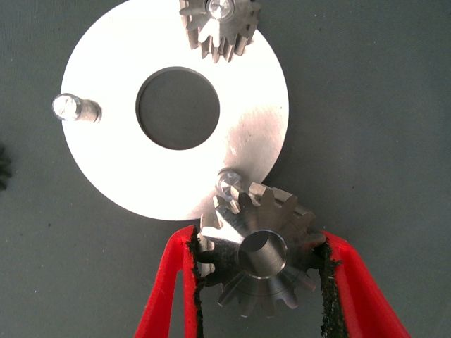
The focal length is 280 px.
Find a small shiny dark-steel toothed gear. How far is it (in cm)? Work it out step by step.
Location: (221, 26)
Endpoints: (187, 31), (254, 31)
Size in pixels = 254 - 187 = 67 px
Actual size ≈ 3.4 cm
Depth = focal length · actual size / size in pixels = 280 · 3.4 / 67 = 14.2 cm
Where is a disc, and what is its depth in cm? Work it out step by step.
Location: (138, 40)
Endpoints: (65, 71), (278, 154)
Size in pixels = √((278 - 65)² + (154 - 71)²) = 229 px
Actual size ≈ 13.4 cm
Depth = focal length · actual size / size in pixels = 280 · 13.4 / 229 = 16.4 cm
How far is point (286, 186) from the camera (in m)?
0.18
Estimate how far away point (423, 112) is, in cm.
18.3
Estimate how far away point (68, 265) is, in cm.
16.9
